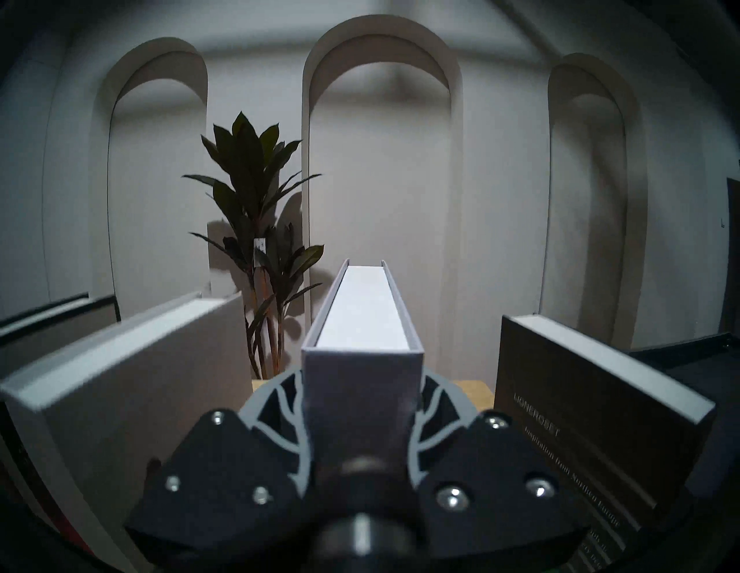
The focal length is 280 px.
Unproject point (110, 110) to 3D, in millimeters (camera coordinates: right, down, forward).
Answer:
(-1568, -1086, 1367)

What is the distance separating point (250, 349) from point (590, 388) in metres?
1.322

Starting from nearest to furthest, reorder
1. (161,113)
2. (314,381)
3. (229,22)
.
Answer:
(314,381) < (229,22) < (161,113)

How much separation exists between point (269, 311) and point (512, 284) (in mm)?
1295

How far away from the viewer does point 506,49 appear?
1.247 meters

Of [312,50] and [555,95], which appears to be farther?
[555,95]

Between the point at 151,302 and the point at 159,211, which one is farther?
the point at 151,302

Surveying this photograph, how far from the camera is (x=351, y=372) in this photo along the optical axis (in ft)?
0.269

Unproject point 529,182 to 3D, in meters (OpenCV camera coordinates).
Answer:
(0.871, -0.530, 1.375)

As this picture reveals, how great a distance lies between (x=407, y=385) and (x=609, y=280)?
2.292m

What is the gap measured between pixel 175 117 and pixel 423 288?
1.753 m

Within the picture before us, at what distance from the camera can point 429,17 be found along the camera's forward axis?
121.3 centimetres

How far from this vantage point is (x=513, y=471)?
0.057 m

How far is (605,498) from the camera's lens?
12.2cm

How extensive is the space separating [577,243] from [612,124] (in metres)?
0.870

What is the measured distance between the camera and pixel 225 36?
3.917 ft

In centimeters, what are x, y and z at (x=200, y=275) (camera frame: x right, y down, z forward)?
(-94.9, -5.0, 158.6)

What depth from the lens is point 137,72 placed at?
1.355 meters

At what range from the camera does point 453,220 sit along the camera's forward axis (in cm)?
149.8

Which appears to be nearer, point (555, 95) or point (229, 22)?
point (229, 22)

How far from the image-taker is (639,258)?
4.890 ft

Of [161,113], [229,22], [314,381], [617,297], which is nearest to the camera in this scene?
[314,381]

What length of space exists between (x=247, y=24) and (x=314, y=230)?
3.759 ft
